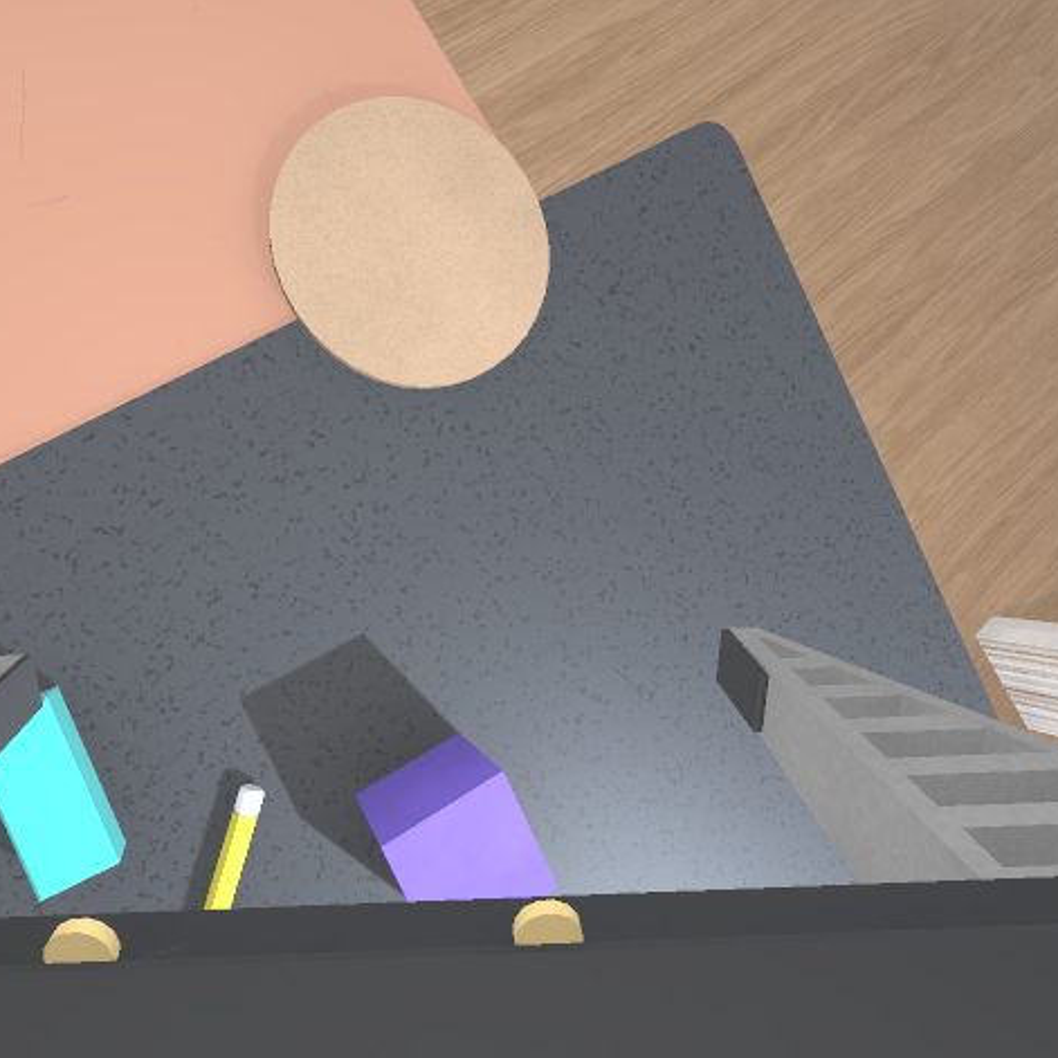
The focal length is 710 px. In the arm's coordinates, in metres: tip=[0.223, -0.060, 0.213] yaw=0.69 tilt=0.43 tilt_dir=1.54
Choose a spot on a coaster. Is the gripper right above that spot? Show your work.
Coaster: at (407, 243)
Going straight down, the gripper lands at: (293, 591)
Offset right in the picture ≈ 0.044 m
Offset up in the picture ≈ 0.123 m
Picture right, in the arm's axes = (cos(yaw), sin(yaw)) = (cos(0.69), sin(0.69)) = (0.771, 0.637)
Picture up, in the arm's axes = (-sin(yaw), cos(yaw)) = (-0.637, 0.771)
Move = offset right × picture right + offset up × picture up = 0.044 × (0.771, 0.637) + 0.123 × (-0.637, 0.771) = (-0.044, 0.123) m
New position = tip + move = (0.223, -0.060) + (-0.044, 0.123) = (0.179, 0.063) m
Length of the move = √((-0.044)² + 0.123²) = 0.131 m
Lined up (within 0.02 m)? 0.131 ≥ 0.02, so no
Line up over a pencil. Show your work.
Pencil: at (234, 847)
Going straight down, the gripper lands at: (293, 591)
Offset right in the picture ≈ -0.022 m
Offset up in the picture ≈ -0.082 m
Picture right, in the arm's axes = (cos(yaw), sin(yaw)) = (cos(0.69), sin(0.69)) = (0.771, 0.637)
Picture up, in the arm's axes = (-sin(yaw), cos(yaw)) = (-0.637, 0.771)
Move = offset right × picture right + offset up × picture up = -0.022 × (0.771, 0.637) + (-0.082) × (-0.637, 0.771) = (0.035, -0.077) m
New position = tip + move = (0.223, -0.060) + (0.035, -0.077) = (0.258, -0.137) m
Length of the move = √(0.035² + (-0.077)²) = 0.085 m
Lined up already (within 0.02 m)? 0.085 ≥ 0.02, so no
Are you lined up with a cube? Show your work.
Cube: at (454, 827)
Going straight down, the gripper lands at: (293, 591)
Offset right in the picture ≈ 0.042 m
Offset up in the picture ≈ -0.071 m
Picture right, in the arm's axes = (cos(yaw), sin(yaw)) = (cos(0.69), sin(0.69)) = (0.771, 0.637)
Picture up, in the arm's axes = (-sin(yaw), cos(yaw)) = (-0.637, 0.771)
Move = offset right × picture right + offset up × picture up = 0.042 × (0.771, 0.637) + (-0.071) × (-0.637, 0.771) = (0.078, -0.028) m
New position = tip + move = (0.223, -0.060) + (0.078, -0.028) = (0.301, -0.088) m
Length of the move = √(0.078² + (-0.028)²) = 0.083 m
Lined up (within 0.02 m)? 0.083 ≥ 0.02, so no
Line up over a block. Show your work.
Block: at (55, 803)
Going straight down, the gripper lands at: (293, 591)
Offset right in the picture ≈ -0.072 m
Offset up in the picture ≈ -0.056 m
Picture right, in the arm's axes = (cos(yaw), sin(yaw)) = (cos(0.69), sin(0.69)) = (0.771, 0.637)
Picture up, in the arm's axes = (-sin(yaw), cos(yaw)) = (-0.637, 0.771)
Move = offset right × picture right + offset up × picture up = -0.072 × (0.771, 0.637) + (-0.056) × (-0.637, 0.771) = (-0.020, -0.089) m
New position = tip + move = (0.223, -0.060) + (-0.020, -0.089) = (0.203, -0.149) m
Length of the move = √((-0.020)² + (-0.089)²) = 0.091 m
Lined up already (within 0.02 m)? 0.091 ≥ 0.02, so no
